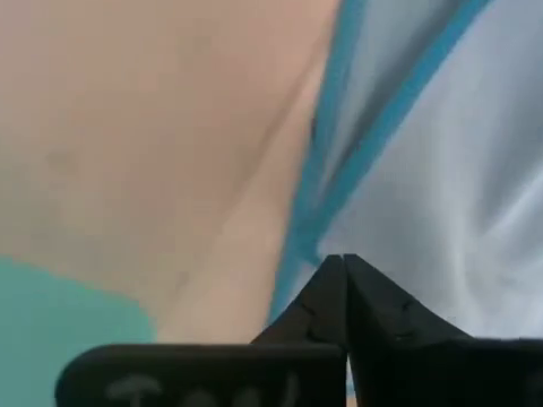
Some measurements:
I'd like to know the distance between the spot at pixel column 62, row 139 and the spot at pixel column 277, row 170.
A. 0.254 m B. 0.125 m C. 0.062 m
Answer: C. 0.062 m
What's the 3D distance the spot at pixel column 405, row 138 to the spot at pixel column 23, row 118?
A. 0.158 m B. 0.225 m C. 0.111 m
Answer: C. 0.111 m
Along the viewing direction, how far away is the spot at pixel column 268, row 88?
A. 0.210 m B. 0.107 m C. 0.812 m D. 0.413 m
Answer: B. 0.107 m
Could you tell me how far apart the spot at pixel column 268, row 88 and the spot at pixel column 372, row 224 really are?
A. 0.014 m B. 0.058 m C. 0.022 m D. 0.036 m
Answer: B. 0.058 m
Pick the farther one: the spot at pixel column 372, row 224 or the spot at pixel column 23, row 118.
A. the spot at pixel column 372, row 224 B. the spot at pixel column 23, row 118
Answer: A. the spot at pixel column 372, row 224
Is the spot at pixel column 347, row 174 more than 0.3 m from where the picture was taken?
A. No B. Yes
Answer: A. No
